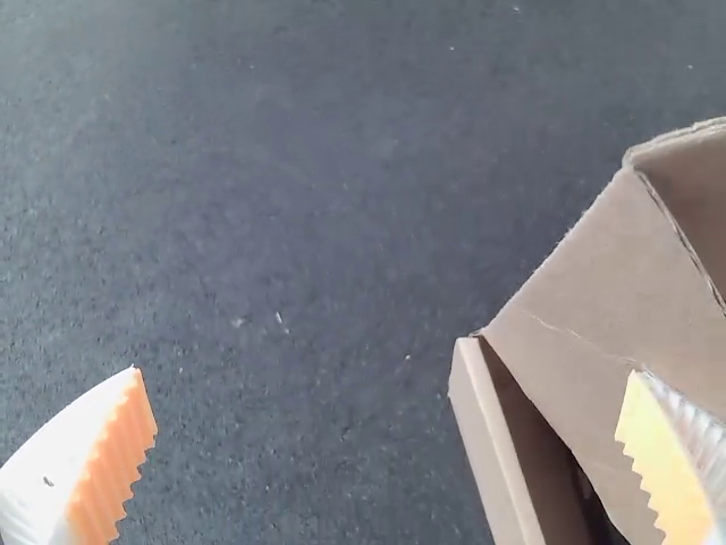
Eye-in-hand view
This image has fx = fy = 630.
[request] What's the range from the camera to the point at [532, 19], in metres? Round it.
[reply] 0.36 metres
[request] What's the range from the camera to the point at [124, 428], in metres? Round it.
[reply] 0.11 metres
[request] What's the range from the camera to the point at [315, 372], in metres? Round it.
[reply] 0.27 metres
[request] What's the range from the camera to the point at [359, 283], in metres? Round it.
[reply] 0.29 metres
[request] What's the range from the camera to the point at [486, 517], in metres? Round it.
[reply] 0.24 metres
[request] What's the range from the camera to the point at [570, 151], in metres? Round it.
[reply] 0.32 metres
